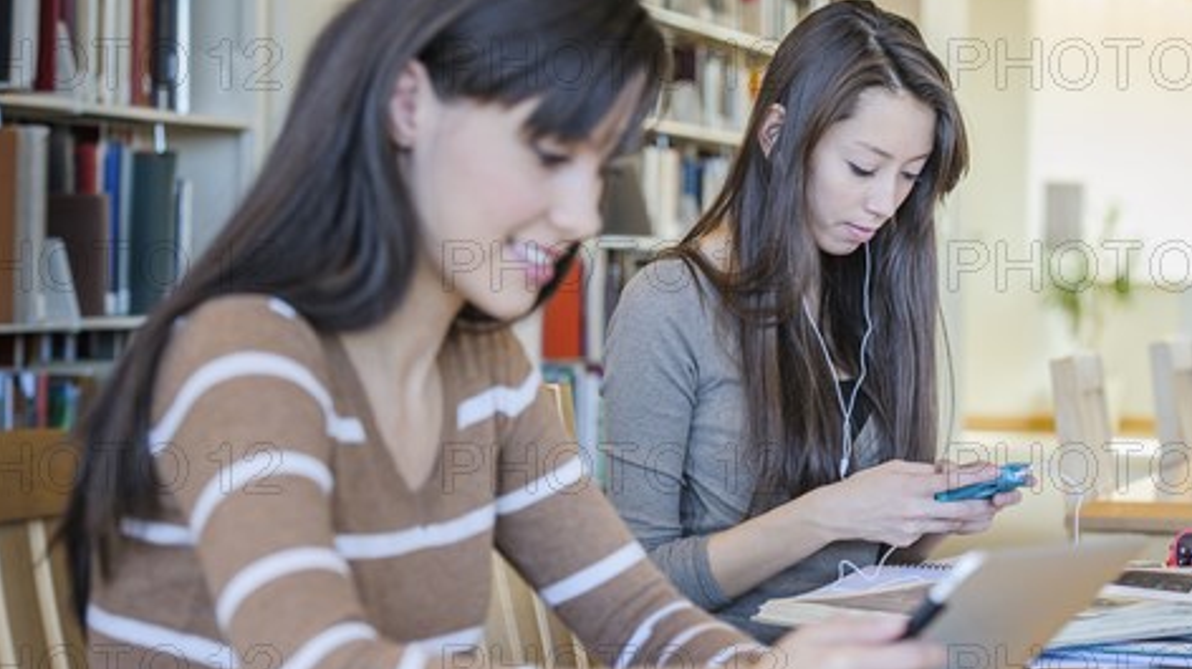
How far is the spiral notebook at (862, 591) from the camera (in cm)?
173.5
